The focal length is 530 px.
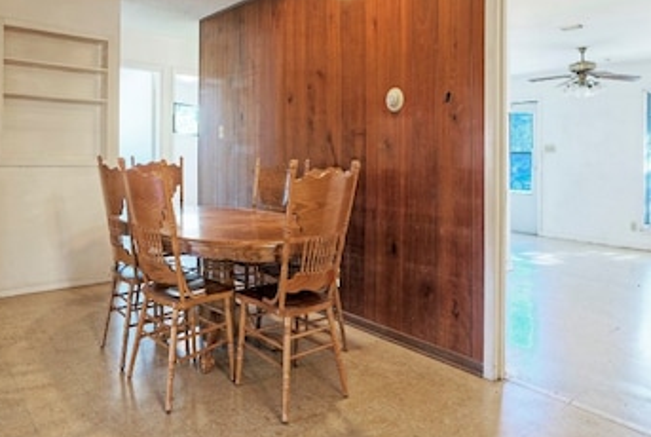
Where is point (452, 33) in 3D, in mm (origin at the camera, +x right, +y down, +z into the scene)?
(648, -981, 2909)

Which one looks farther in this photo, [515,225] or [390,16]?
[515,225]

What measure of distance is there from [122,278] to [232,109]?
2041 mm

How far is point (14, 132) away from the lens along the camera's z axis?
12.7ft

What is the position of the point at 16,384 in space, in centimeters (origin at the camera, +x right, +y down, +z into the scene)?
(-146, 78, 237)

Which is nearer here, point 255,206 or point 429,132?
point 429,132

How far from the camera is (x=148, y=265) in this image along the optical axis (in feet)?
8.17

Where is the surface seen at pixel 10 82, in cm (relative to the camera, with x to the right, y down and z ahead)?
(-246, -106, 381)

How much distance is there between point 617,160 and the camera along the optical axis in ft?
25.2

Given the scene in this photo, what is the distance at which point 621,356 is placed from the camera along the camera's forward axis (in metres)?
3.29

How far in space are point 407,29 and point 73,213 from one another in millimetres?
2891

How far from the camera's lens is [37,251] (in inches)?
153

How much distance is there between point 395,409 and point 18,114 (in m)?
3.50

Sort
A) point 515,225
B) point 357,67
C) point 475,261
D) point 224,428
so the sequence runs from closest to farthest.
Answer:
point 224,428, point 475,261, point 357,67, point 515,225

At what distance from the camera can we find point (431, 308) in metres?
3.12

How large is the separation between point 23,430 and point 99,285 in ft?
7.64

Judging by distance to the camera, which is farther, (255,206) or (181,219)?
(255,206)

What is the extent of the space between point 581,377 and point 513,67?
5.76 m

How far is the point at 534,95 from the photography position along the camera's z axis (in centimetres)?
844

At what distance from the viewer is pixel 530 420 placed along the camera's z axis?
8.01 ft

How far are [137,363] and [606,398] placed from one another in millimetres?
2248

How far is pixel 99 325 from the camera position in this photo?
129 inches

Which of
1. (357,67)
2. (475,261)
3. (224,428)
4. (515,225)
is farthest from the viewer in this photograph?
(515,225)
